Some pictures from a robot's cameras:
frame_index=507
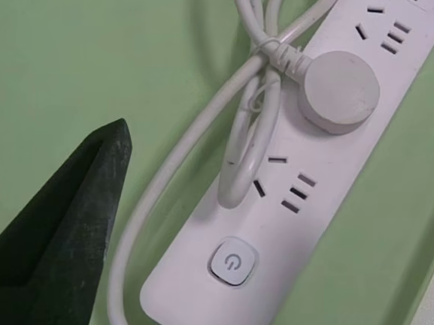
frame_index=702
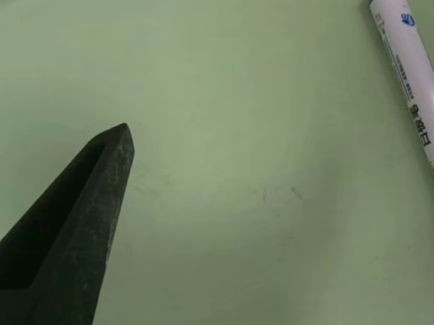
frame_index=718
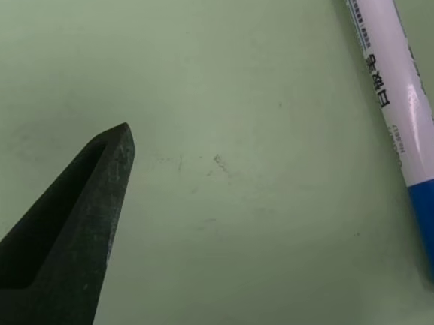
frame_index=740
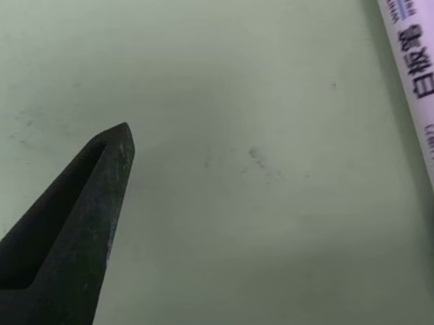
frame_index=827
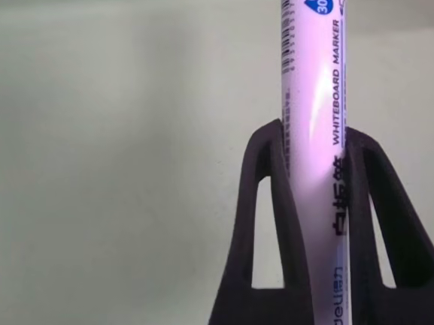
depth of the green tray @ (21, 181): 23.9 cm
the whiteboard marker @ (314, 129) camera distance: 11.3 cm
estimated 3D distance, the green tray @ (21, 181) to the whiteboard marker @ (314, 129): 17.0 cm
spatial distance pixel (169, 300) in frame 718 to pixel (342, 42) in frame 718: 11.1 cm
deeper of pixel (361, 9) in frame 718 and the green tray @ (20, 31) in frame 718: the green tray @ (20, 31) in frame 718
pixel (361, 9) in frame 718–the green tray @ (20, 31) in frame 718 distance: 12.5 cm
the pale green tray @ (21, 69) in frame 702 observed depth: 24.5 cm
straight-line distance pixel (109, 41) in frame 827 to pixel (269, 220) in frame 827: 12.2 cm
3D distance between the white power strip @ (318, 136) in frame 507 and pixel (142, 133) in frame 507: 8.3 cm
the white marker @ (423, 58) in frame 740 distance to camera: 11.8 cm
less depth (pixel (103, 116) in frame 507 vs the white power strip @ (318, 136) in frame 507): the white power strip @ (318, 136) in frame 507
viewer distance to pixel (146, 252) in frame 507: 21.7 cm
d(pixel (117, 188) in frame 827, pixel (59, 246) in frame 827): 3.6 cm
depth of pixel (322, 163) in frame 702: 21.5 cm
